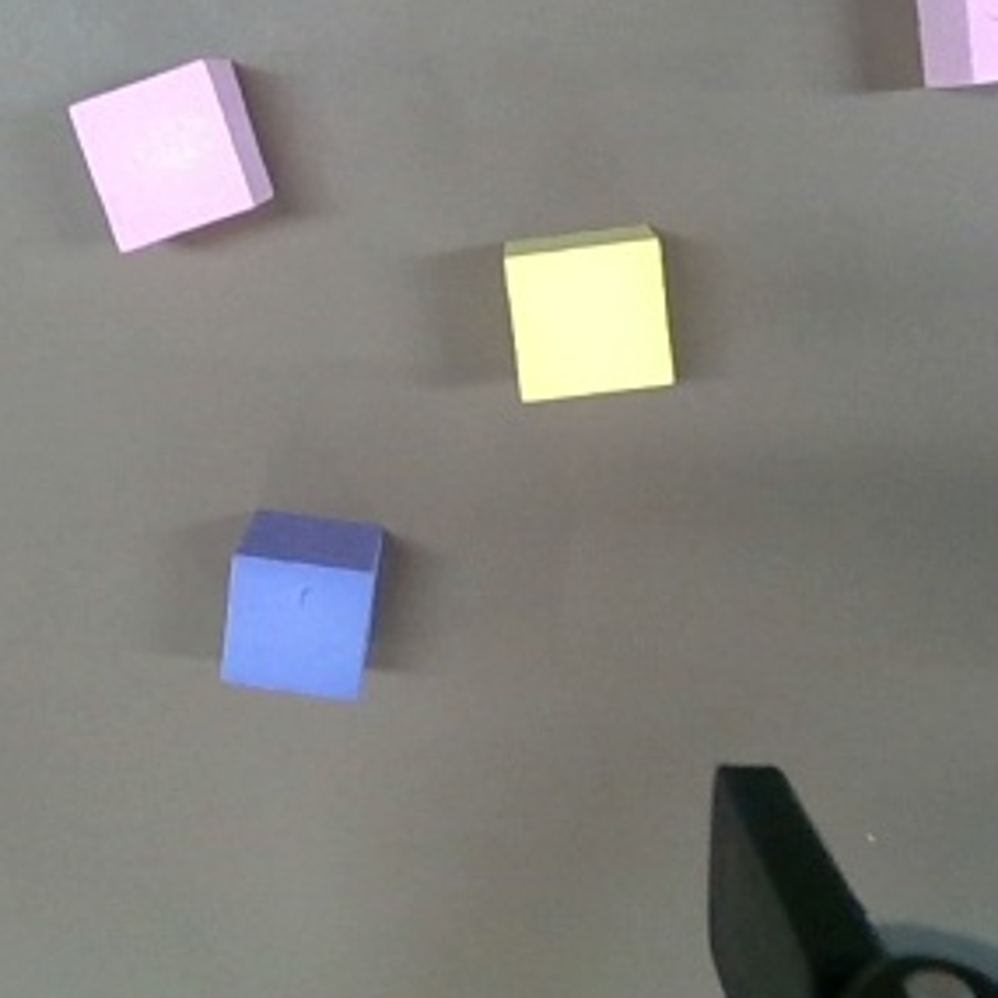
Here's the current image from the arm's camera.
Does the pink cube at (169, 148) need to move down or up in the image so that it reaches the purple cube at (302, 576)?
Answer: down
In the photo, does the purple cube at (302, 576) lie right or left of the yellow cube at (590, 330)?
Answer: left
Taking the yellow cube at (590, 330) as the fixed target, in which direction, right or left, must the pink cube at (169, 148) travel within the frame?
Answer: right
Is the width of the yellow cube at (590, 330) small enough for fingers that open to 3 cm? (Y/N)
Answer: N
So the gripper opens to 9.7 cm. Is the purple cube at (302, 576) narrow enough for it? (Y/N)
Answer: Y
